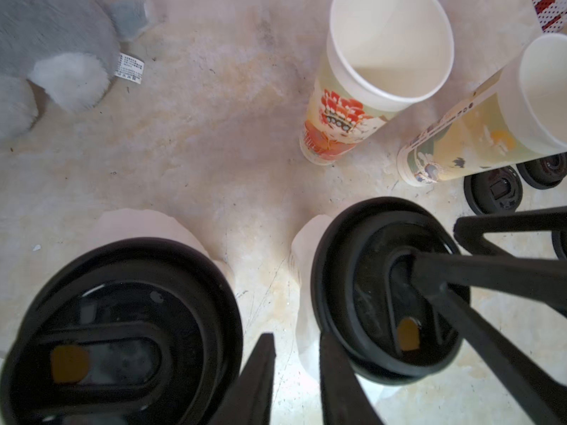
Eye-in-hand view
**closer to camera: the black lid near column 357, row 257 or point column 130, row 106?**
black lid near column 357, row 257

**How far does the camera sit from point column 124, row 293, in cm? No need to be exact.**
10

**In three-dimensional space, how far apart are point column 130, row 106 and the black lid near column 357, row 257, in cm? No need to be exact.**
31

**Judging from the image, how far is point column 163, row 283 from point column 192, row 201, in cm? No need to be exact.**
20

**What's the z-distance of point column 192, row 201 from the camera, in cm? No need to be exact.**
29

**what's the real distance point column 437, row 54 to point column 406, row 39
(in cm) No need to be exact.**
3

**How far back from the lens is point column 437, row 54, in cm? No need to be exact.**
16

